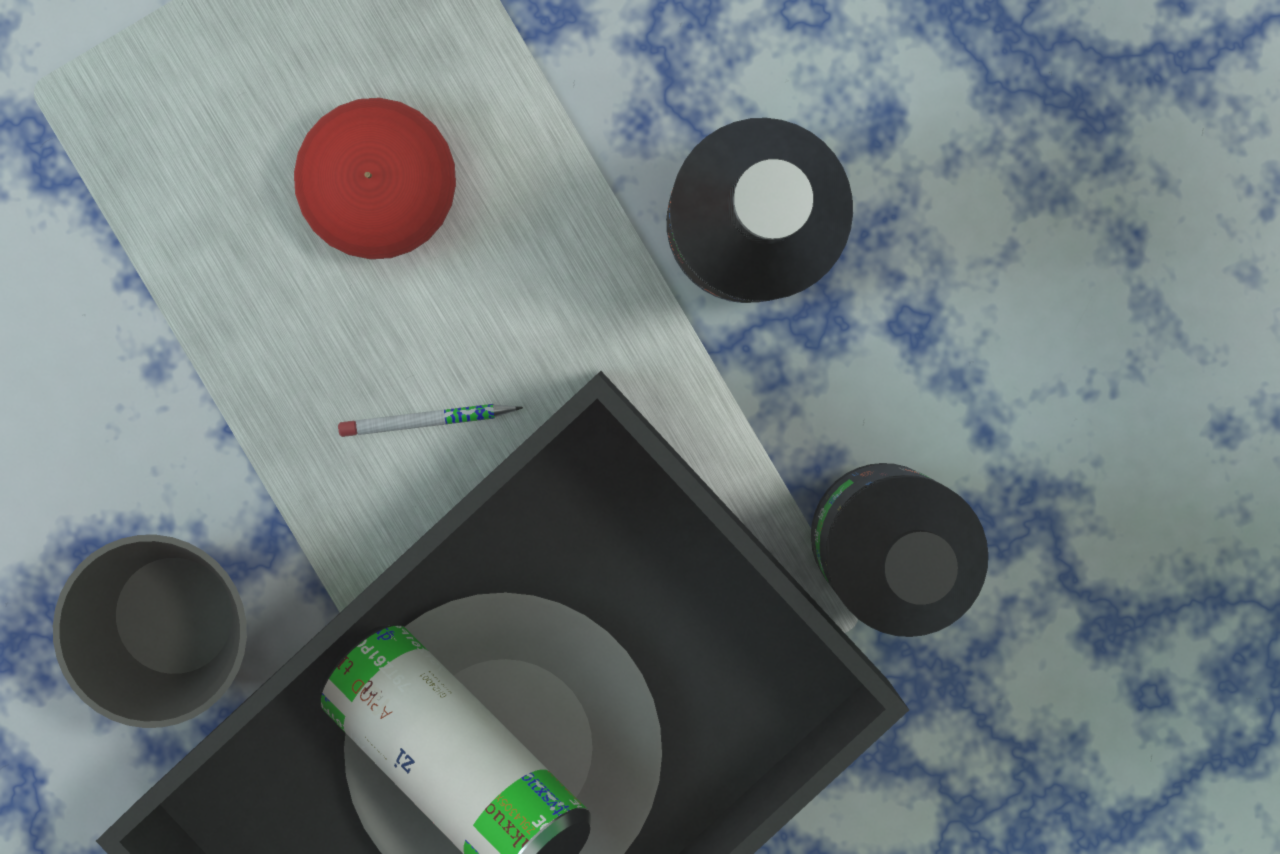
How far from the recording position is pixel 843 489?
1.477 m

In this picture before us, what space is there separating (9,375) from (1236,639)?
59.4 cm

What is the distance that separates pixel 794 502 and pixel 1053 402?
131mm

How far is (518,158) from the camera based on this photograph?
5.054 ft

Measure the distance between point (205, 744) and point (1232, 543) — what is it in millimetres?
493

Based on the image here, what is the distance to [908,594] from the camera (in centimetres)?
134.2

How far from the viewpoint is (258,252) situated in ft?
5.058

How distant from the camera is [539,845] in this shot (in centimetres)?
143.3

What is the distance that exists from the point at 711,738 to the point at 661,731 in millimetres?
24

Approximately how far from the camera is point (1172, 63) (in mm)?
1542

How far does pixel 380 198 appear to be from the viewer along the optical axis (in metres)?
1.474

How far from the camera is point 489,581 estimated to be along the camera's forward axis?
1544 mm

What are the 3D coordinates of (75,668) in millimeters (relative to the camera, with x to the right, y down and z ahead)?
(-255, 109, 1477)

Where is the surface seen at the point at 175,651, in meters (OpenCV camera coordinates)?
(-0.220, 0.106, 1.546)

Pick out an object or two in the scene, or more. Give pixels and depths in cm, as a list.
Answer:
- cup (149, 631): 154.6 cm
- pen (423, 419): 153.7 cm
